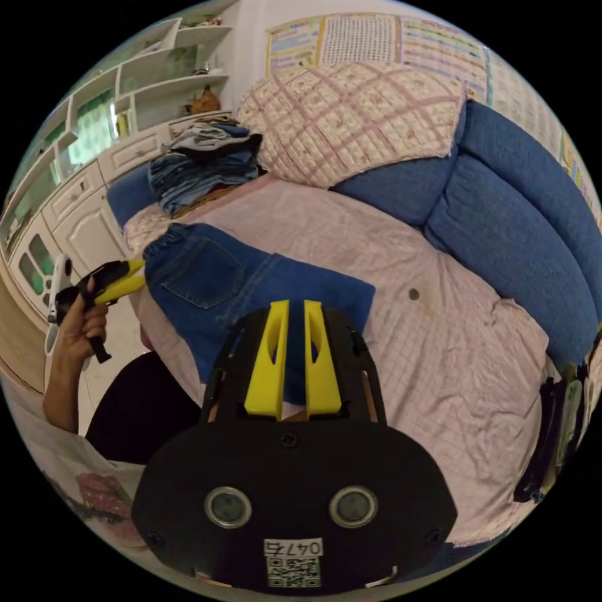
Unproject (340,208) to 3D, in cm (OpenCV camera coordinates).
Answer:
(14.6, -39.7, 64.0)

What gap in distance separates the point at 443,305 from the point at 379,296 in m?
0.213

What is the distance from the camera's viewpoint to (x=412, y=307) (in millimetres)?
409

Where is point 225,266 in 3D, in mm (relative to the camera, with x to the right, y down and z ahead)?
(-200, -103, 418)

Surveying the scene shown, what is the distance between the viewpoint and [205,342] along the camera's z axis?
1.086 feet

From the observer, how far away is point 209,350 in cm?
32.3

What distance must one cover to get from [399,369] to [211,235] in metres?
0.593

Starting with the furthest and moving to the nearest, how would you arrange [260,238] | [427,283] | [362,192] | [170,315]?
[362,192], [260,238], [427,283], [170,315]

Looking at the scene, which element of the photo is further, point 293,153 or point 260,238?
point 293,153

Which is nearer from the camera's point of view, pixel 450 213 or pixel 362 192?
pixel 450 213

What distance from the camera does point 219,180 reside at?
2.364ft

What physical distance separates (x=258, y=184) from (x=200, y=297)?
73.8 centimetres

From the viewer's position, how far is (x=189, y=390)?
296mm

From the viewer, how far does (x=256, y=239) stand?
21.17 inches

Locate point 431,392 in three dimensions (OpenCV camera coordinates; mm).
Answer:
(271, 182, 292)

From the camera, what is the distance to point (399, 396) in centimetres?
29.2

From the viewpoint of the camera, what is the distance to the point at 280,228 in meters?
0.575

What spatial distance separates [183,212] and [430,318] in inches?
43.17

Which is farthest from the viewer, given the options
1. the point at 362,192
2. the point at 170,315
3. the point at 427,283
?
the point at 362,192

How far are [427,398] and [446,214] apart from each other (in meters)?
0.632

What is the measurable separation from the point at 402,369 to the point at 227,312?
15.40 inches

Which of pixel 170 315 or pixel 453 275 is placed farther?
pixel 453 275

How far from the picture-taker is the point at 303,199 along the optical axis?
693 millimetres
